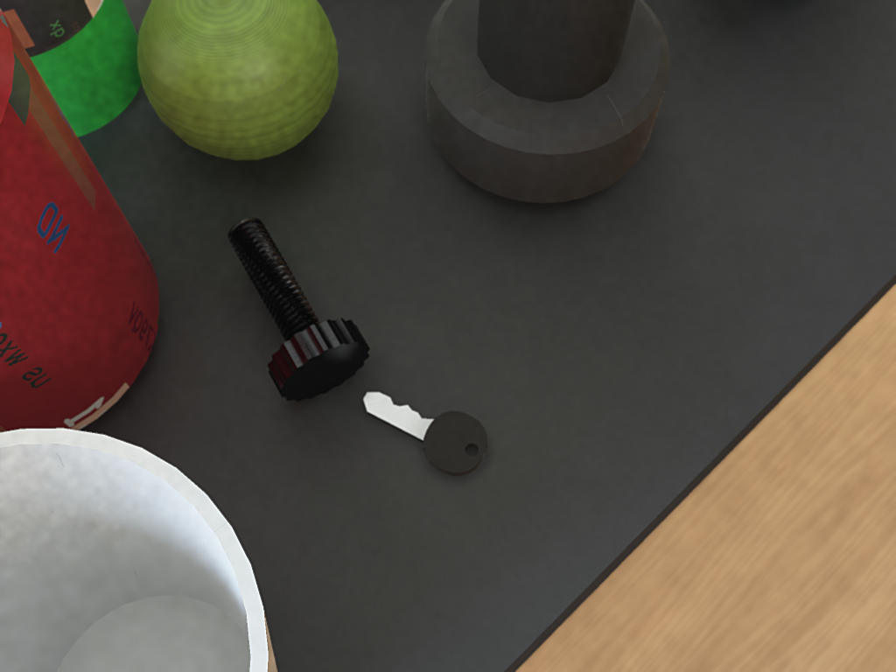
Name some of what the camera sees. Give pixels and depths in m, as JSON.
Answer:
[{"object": "key", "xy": [435, 434], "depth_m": 0.272}]

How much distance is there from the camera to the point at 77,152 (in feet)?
0.74

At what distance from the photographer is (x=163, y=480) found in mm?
172

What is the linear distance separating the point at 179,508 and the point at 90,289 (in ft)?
0.26

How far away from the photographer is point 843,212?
1.011ft

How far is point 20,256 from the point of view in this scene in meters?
0.20

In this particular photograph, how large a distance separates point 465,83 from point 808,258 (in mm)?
124

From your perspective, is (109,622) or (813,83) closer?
(109,622)

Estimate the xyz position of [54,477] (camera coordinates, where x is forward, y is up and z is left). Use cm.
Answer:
(18.7, -2.8, 7.9)

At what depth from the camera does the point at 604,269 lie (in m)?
0.30

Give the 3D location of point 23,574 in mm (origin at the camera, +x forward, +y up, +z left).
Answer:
(214, -55, 98)

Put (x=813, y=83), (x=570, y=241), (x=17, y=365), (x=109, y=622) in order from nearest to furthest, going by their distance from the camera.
(x=17, y=365)
(x=109, y=622)
(x=570, y=241)
(x=813, y=83)

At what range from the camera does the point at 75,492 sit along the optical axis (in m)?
0.19

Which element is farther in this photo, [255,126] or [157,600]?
[255,126]

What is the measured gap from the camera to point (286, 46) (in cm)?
27.3

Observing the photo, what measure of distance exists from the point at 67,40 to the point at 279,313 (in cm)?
10.9

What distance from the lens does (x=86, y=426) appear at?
27.7 cm

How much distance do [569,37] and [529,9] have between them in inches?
0.57
